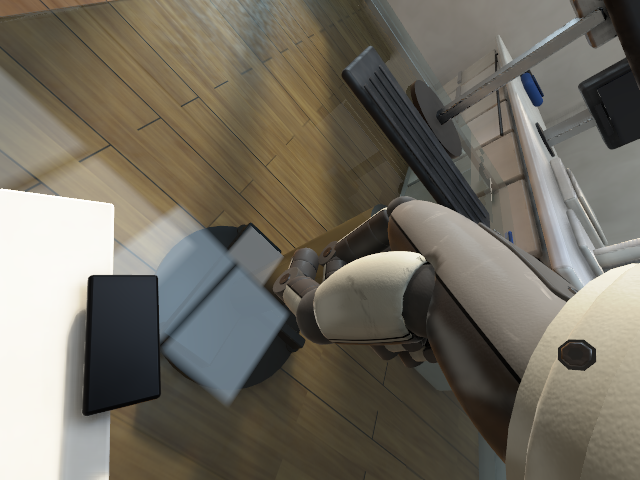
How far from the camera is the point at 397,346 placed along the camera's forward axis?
0.12 m

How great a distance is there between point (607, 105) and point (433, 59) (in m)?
2.52

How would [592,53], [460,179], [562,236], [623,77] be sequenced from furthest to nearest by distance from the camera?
1. [592,53]
2. [623,77]
3. [562,236]
4. [460,179]

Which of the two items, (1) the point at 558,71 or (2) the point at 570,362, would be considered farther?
(1) the point at 558,71

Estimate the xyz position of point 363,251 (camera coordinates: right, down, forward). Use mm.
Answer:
(18, 5, 127)

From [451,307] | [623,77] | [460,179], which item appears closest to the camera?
[451,307]

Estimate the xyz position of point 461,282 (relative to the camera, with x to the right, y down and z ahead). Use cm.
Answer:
(3.0, 0.9, 6.6)

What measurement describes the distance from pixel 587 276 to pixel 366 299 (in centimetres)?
133.6

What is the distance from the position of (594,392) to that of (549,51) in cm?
105.2

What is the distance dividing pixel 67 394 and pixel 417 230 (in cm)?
23.9

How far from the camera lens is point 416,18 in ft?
11.78

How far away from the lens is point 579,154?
120.63 inches

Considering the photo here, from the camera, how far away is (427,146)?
0.77m

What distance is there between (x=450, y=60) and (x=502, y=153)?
2.75 m

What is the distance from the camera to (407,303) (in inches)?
2.96

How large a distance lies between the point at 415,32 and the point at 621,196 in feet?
9.09

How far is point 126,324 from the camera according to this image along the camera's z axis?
0.22 m

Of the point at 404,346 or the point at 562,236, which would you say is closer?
the point at 404,346

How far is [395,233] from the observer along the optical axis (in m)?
0.10

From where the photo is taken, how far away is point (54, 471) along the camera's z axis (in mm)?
181

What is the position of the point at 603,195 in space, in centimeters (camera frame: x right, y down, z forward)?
(233.9, -36.7, 253.9)

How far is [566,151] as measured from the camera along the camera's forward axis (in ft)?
10.59

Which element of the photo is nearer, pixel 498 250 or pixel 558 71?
pixel 498 250
